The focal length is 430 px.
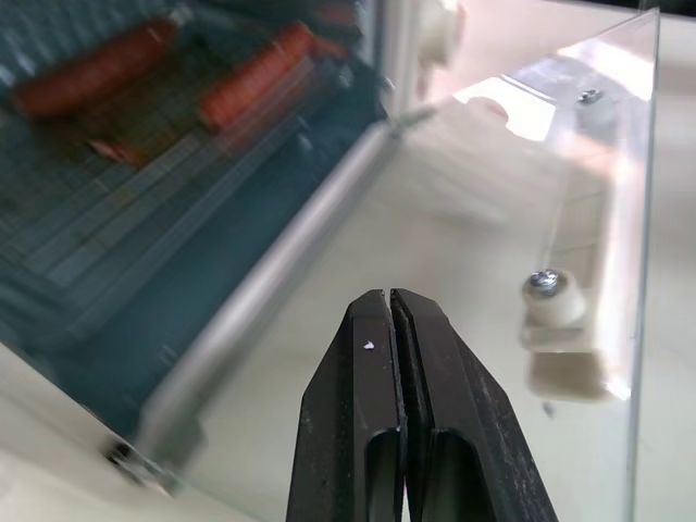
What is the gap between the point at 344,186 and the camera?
0.262 m

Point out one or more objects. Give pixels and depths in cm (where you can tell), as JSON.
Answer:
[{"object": "sausage tray", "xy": [121, 207], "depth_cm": 19.5}, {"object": "lowered door", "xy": [521, 219]}]

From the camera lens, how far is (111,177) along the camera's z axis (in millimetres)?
203

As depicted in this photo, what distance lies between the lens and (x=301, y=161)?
249 millimetres

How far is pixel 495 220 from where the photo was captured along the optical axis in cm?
26.5

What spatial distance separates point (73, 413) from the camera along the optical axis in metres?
0.127

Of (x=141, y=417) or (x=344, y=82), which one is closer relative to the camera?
(x=141, y=417)

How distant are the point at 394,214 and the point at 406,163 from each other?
0.051 meters

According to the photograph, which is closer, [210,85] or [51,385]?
[51,385]

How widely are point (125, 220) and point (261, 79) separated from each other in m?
0.097

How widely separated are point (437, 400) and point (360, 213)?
0.690 ft

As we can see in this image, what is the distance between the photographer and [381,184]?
0.932 feet

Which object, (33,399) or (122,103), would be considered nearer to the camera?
(33,399)

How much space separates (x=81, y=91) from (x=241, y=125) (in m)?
0.091

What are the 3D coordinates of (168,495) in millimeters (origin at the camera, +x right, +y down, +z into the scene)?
(-69, 90, 163)

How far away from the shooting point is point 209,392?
7.32 inches

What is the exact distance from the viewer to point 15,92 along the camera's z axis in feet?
0.719

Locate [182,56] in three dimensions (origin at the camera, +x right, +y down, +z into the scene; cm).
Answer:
(-9.7, -12.2, 25.0)
